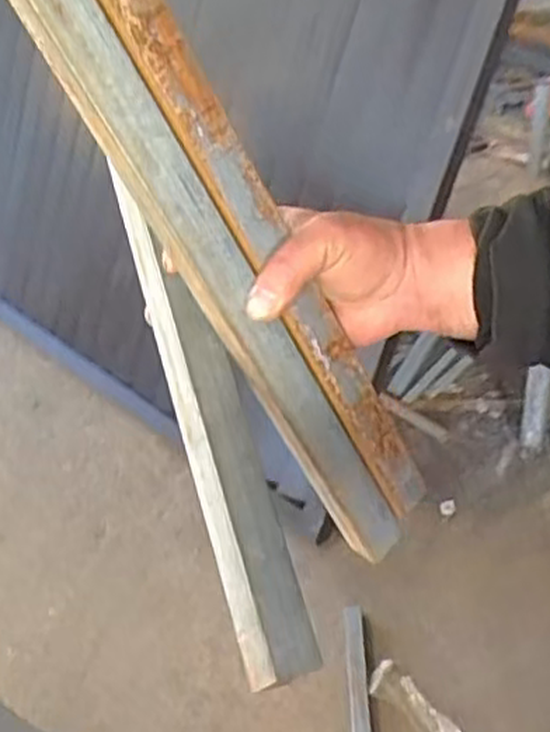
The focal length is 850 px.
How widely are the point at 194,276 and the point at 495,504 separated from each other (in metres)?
1.347

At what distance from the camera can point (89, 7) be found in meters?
0.394

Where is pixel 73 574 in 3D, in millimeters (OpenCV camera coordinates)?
(-377, 389, 1597)

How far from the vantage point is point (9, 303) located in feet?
6.867

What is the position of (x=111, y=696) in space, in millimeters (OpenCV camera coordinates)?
(-273, 550, 1434)

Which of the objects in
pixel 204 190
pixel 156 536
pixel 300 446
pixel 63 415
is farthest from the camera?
pixel 63 415

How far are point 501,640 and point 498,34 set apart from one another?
3.377ft

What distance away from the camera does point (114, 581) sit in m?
1.562

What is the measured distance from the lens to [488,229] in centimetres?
48.4

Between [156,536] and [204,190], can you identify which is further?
[156,536]

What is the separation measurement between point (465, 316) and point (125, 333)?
124.4cm

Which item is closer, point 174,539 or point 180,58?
point 180,58

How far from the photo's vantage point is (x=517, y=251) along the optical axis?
481mm

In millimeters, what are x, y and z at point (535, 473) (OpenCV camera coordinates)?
(526, 216, 1739)

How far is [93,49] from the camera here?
398mm

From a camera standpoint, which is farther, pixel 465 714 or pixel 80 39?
pixel 465 714

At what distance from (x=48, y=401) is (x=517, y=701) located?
1133 mm

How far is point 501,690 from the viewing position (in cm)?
142.8

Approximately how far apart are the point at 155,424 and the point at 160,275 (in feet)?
4.295

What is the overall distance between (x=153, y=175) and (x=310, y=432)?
187mm

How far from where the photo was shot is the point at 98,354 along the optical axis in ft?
6.220

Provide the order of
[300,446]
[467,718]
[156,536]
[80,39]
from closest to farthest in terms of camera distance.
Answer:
[80,39] → [300,446] → [467,718] → [156,536]

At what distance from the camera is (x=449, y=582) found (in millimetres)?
1576
